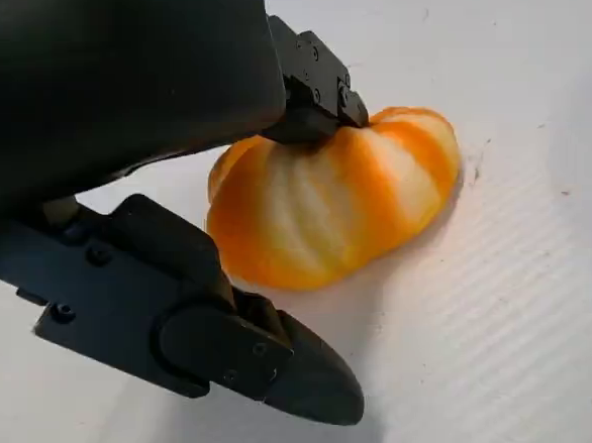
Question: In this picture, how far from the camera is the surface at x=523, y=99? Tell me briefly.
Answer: 7.6 in.

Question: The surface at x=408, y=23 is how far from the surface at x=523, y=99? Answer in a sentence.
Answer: That's roughly 5.1 in.

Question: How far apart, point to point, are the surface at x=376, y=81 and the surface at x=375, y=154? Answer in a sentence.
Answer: The distance is about 5.5 in.

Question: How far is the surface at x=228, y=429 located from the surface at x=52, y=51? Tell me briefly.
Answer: About 5.2 in, straight-line.

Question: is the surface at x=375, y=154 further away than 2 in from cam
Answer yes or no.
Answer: Yes.

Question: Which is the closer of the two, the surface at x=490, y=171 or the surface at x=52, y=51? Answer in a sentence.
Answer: Pretty sure it's the surface at x=52, y=51.

